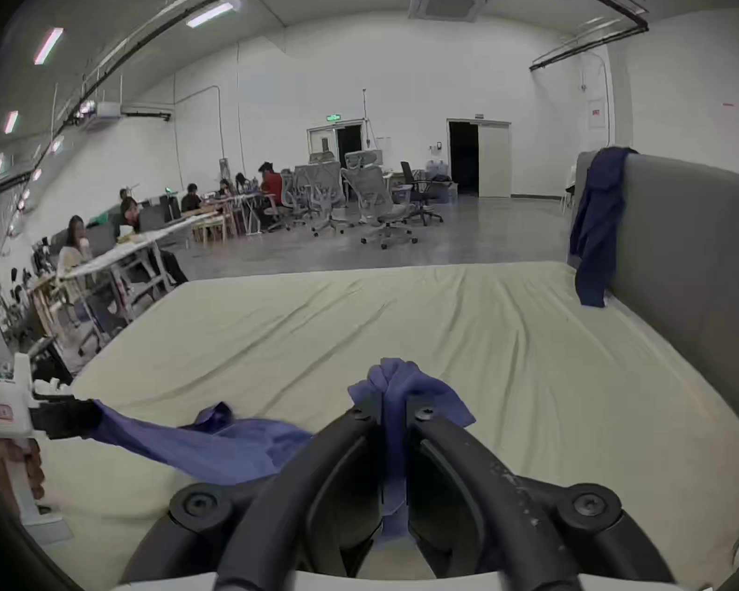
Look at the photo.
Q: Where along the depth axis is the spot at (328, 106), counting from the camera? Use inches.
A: 218 inches.
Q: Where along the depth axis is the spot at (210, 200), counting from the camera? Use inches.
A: 188 inches.
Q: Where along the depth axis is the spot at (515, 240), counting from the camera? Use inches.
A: 118 inches.
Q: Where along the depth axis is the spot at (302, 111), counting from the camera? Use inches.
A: 222 inches.
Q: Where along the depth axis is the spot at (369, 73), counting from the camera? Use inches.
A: 199 inches.
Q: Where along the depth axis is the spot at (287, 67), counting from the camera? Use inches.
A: 198 inches.
